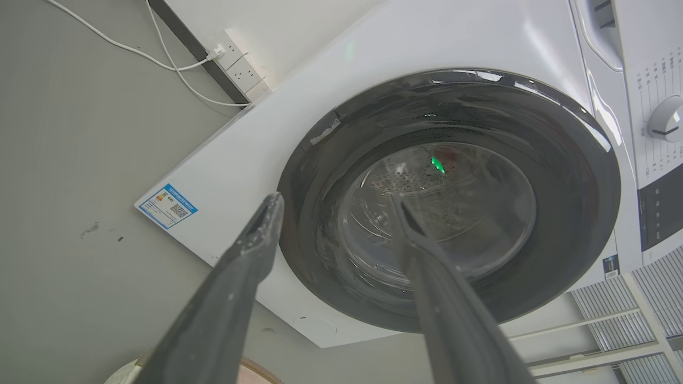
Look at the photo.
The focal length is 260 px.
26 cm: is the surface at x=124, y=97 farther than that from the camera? yep
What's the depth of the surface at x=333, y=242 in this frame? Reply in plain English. The camera is separated from the surface at x=333, y=242 by 17.7 in.
